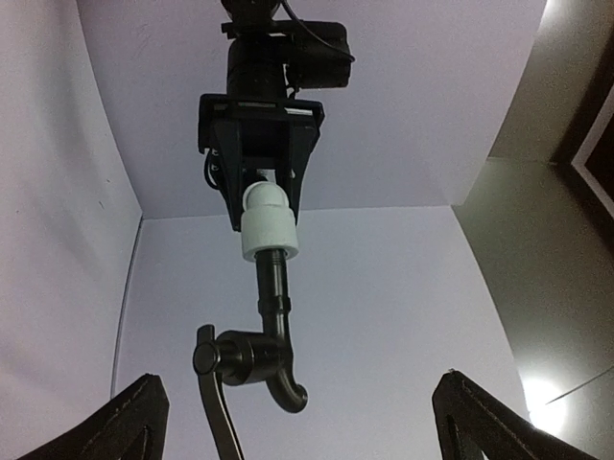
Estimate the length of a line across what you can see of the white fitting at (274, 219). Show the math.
True size ≈ 3.5 cm
Edges: (242, 222), (294, 218)
Apparent size = √((294 - 242)² + (222 - 218)²) = 52 px
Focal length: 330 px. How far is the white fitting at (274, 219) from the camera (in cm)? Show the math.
Depth = focal length × true size / apparent size = 330 × 3.5 / 52 = 22.2 cm
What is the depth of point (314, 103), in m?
0.252
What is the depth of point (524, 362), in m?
0.670
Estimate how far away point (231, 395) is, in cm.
59.8
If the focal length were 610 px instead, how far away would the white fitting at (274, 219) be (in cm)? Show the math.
Depth = focal length × true size / apparent size = 610 × 3.5 / 52 = 41.1 cm
